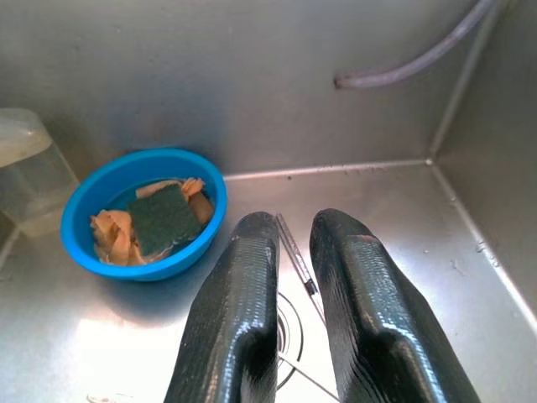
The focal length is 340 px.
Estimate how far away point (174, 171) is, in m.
0.395
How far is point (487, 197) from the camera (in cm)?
34.8
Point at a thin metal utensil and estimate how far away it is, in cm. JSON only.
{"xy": [294, 252], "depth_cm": 36.9}
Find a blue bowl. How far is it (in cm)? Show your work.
Position in the image: (111, 186)
Edge pixels: (63, 214), (224, 214)
Apparent size = 224 - 63 = 161 px
Actual size ≈ 16.3 cm
Distance from the camera = focal length * actual size / apparent size = 340 * 16.3 / 161 = 34.4 cm
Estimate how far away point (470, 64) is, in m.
0.340
